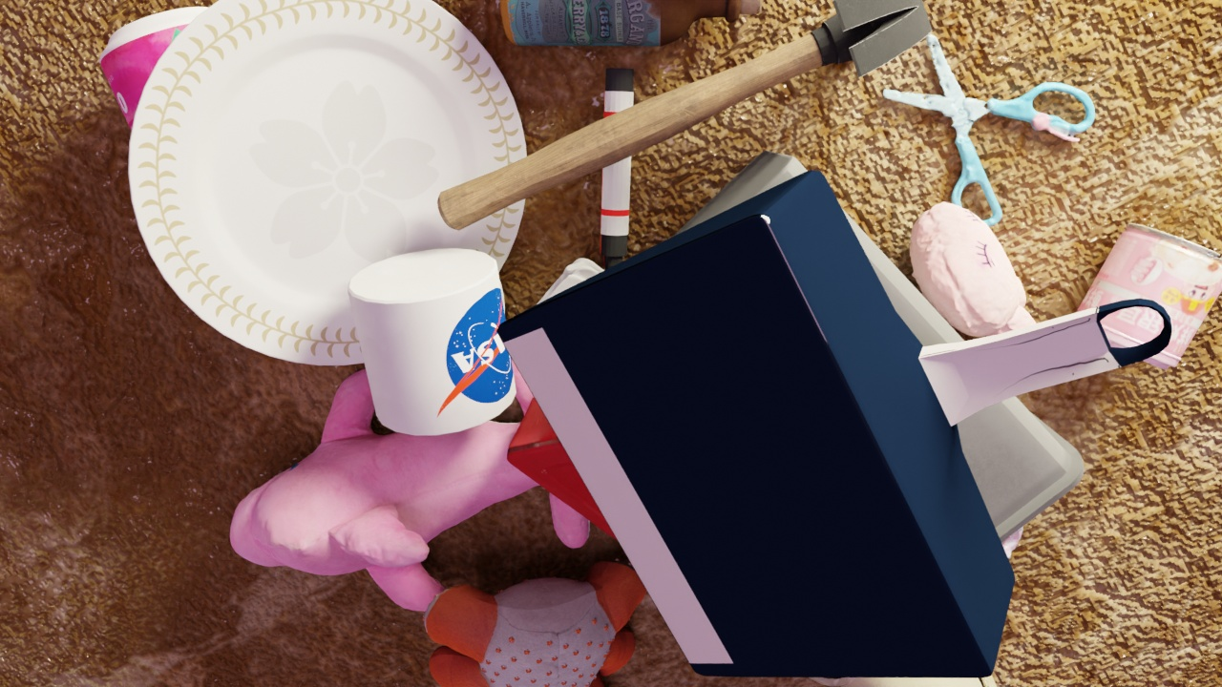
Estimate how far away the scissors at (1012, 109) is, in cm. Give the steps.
Opposite edges: (882, 94), (1002, 211)
True size across the line of sight ≈ 11.0 cm
Size in pixels = sqrt((1002 - 882)^2 + (211 - 94)^2) = 168 px
Focal length ≈ 880 px
Depth = focal length * true size / size in pixels = 880 * 11.0 / 168 = 57.6 cm
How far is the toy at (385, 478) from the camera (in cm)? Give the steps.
Opposite edges: (232, 546), (517, 424)
True size across the line of sight ≈ 21.5 cm
Size in pixels = sqrt((517 - 232)^2 + (546 - 424)^2) = 310 px
Depth = focal length * true size / size in pixels = 880 * 21.5 / 310 = 61.0 cm
